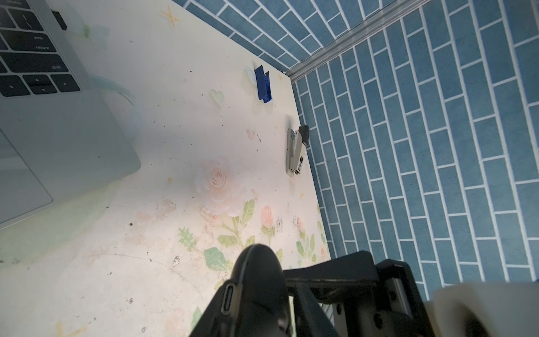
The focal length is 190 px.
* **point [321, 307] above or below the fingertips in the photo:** below
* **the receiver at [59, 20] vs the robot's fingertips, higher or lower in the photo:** higher
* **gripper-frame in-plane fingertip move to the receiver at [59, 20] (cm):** 22 to the left, 14 up
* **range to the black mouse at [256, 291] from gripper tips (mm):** 11
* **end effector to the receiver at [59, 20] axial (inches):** 8
